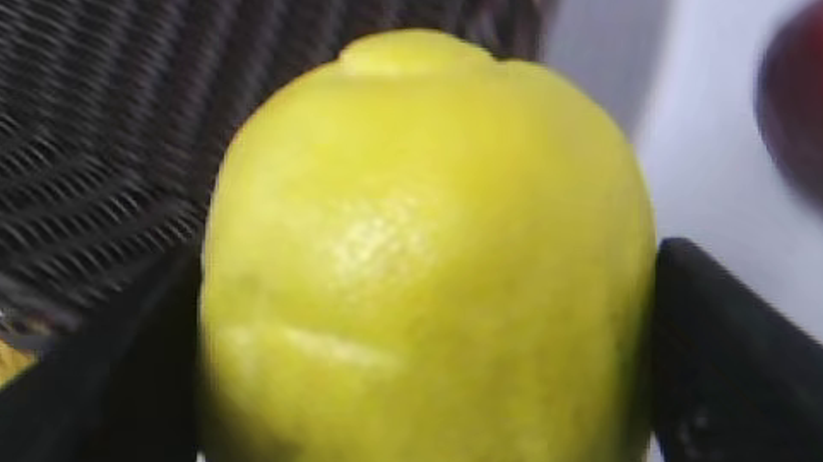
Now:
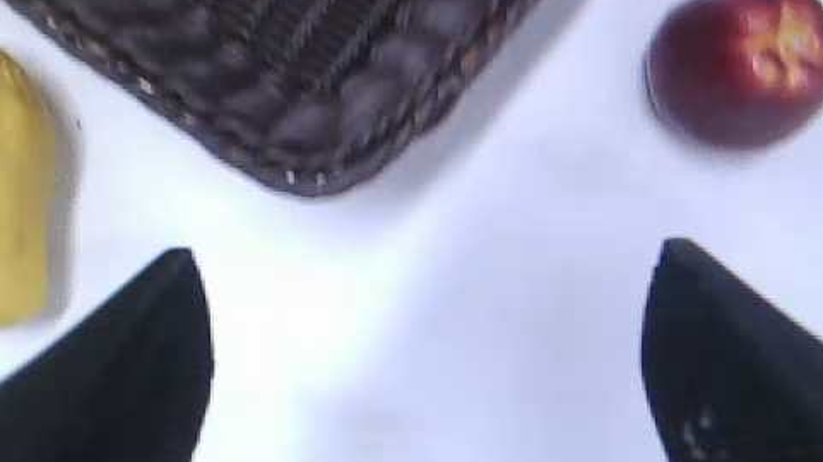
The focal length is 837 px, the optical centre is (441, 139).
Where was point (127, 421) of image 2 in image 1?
on the gripper
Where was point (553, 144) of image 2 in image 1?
hidden
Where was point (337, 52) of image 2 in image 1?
hidden
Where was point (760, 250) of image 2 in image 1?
out of view
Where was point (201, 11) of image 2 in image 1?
hidden
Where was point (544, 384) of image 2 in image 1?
out of view
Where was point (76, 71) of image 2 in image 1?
hidden
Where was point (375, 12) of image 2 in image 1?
hidden
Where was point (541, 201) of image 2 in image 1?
hidden
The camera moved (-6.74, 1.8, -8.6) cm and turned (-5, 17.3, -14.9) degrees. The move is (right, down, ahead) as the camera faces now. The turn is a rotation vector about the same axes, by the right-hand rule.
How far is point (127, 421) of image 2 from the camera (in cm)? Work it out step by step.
Match in image 1: it moves with the camera, so can't triangulate
Depth by eye ≈ 9.2 cm
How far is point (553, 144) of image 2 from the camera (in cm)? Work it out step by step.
Match in image 1: hidden, so can't triangulate
Depth by eye ≈ 36.8 cm
